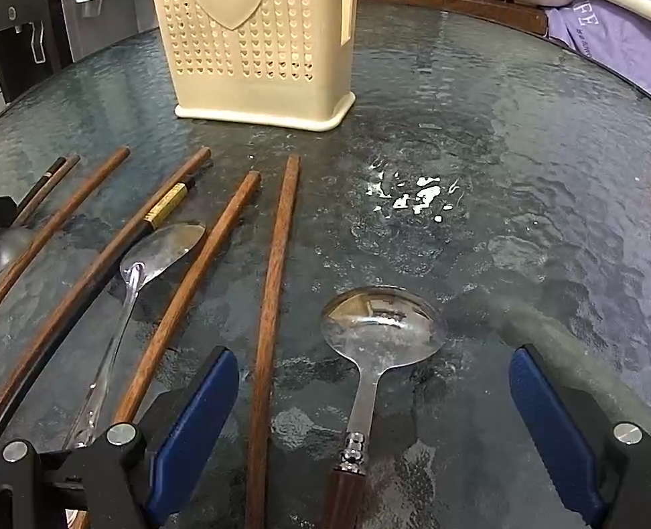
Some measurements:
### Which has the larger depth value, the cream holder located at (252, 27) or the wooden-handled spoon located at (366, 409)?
the cream holder

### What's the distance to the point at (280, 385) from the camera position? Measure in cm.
around 15 centimeters

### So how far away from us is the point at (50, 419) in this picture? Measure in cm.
around 13 centimeters

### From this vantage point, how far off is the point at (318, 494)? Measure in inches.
around 5 inches

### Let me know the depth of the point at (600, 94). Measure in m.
around 0.32 meters

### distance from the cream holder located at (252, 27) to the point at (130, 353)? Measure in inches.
around 8 inches

